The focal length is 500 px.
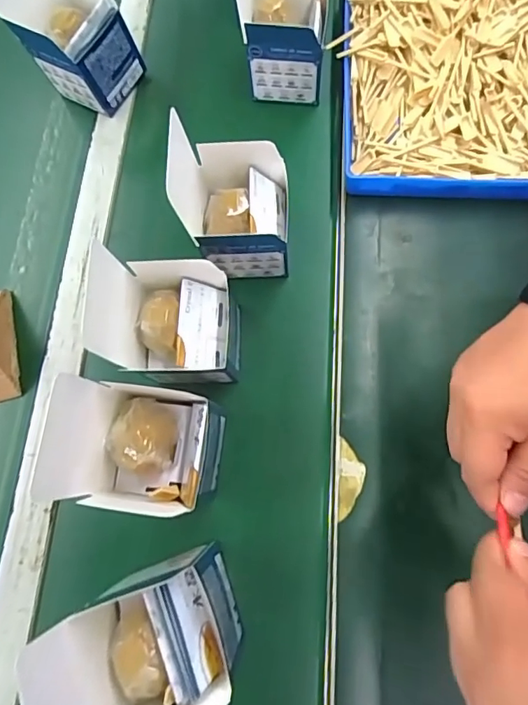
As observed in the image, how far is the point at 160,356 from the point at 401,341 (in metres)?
0.234

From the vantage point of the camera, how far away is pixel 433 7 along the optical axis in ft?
1.629

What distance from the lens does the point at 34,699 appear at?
0.314m

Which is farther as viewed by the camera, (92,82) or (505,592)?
(92,82)

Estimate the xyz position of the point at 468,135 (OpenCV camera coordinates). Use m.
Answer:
(0.213, -0.227, 0.494)

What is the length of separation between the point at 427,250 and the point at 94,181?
0.379 m

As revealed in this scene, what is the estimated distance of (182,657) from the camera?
391 millimetres

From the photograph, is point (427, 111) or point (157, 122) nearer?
point (427, 111)

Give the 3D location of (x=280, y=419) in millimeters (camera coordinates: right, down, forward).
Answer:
(16, 61, 515)

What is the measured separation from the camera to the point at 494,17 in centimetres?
49.1

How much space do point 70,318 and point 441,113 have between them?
1.468ft

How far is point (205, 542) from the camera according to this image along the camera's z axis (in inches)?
18.81

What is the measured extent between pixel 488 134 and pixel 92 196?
1.421ft

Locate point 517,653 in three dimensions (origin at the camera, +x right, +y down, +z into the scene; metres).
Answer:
(0.117, 0.135, 0.256)

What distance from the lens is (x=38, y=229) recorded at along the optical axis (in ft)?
1.814

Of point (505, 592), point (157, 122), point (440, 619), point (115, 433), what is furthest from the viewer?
point (157, 122)

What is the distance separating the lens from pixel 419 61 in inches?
19.92

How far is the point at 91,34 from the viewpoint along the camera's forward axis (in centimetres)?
48.0

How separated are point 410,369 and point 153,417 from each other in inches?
9.72

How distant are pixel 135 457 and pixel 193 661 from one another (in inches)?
5.67

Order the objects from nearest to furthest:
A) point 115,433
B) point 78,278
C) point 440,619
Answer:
point 115,433 → point 440,619 → point 78,278

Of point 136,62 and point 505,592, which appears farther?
point 136,62

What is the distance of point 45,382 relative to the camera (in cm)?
51.8
